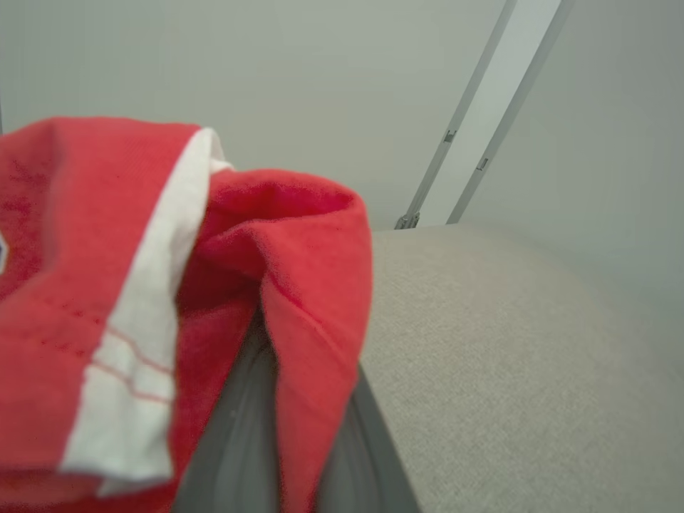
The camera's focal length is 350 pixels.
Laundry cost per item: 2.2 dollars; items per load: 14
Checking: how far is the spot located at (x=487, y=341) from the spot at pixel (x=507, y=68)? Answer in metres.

0.727 metres.

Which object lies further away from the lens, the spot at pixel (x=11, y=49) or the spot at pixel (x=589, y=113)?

The spot at pixel (x=589, y=113).

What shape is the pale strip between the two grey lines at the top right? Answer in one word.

Rectangular

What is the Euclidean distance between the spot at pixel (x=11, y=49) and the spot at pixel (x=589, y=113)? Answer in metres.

0.953 metres.

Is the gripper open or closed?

Closed on something

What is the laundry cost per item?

The laundry cost is 2.2 dollars per item.

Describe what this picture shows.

A piece of red fabric with a white stripe is held up close to the camera, above a plain light-coloured surface with a pale wall or panel behind it.

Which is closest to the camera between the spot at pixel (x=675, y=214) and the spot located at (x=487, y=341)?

The spot located at (x=487, y=341).

